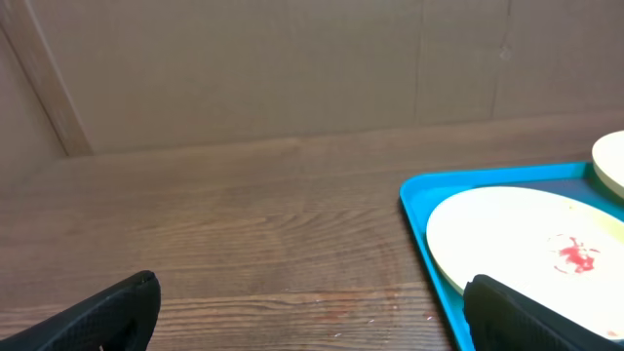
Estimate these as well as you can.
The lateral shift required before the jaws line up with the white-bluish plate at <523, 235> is 21.5 centimetres right.
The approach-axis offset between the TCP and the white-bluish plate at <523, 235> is 19.3 centimetres.
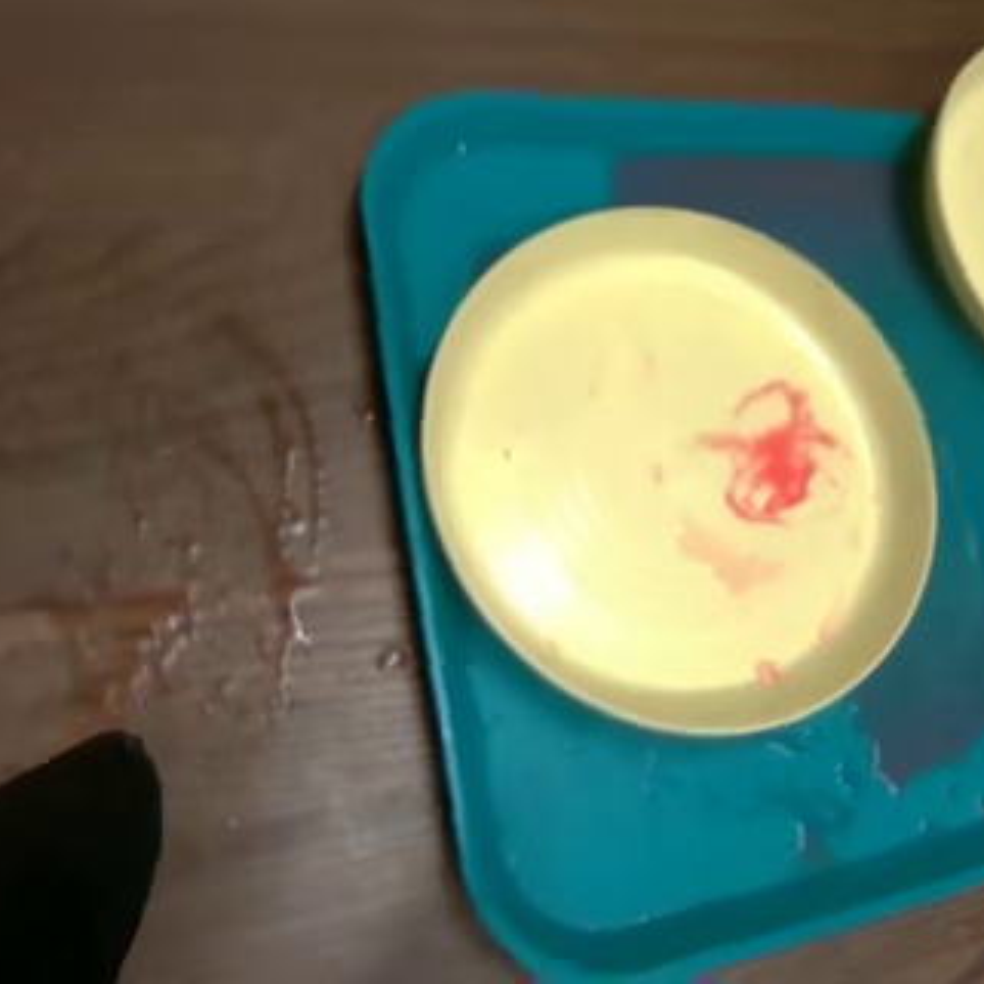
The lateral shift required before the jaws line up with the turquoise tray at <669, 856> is 0.9 centimetres right.
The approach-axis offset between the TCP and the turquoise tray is 15.0 centimetres.
